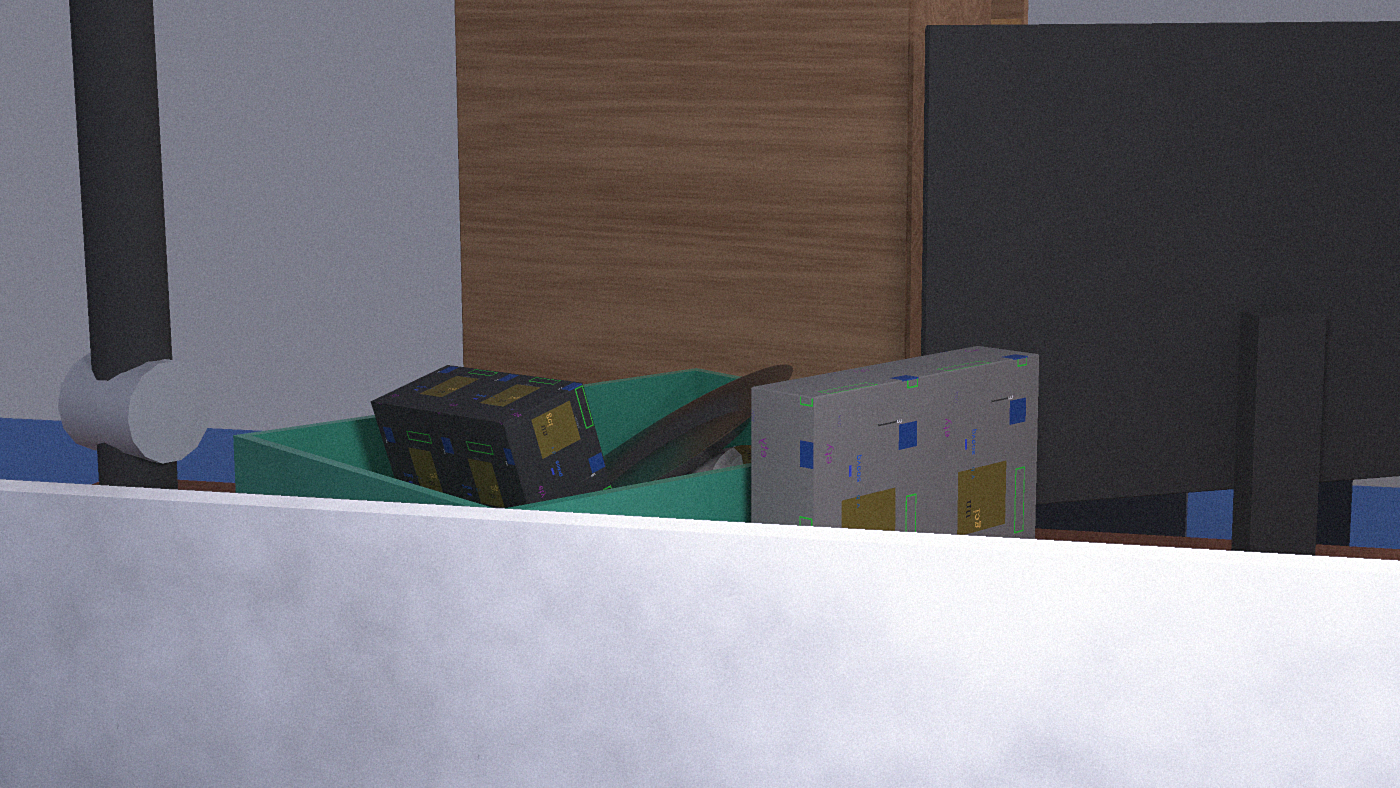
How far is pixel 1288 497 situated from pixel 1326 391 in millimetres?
88

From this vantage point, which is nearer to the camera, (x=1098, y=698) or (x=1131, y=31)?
(x=1098, y=698)

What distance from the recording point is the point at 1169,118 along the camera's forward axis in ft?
5.052

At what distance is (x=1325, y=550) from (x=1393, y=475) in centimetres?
39.1

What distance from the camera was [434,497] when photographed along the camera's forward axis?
49.81 inches

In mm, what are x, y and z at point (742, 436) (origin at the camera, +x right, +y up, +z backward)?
(32, -32, -1654)

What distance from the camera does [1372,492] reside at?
565.5cm

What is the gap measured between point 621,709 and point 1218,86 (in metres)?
0.835

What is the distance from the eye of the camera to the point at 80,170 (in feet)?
5.411

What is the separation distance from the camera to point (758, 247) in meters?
1.831

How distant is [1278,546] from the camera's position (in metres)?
1.595

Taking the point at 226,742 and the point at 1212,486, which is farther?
the point at 1212,486

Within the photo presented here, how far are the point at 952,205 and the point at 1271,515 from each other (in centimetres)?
33.6

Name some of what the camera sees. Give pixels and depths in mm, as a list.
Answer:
- monitor (1177, 251): 1560 mm

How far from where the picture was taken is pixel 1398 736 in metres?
0.820

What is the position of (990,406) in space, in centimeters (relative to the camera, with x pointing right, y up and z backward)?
(18.4, -0.8, -138.6)

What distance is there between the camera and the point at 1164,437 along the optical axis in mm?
1582

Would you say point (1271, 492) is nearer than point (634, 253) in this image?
Yes
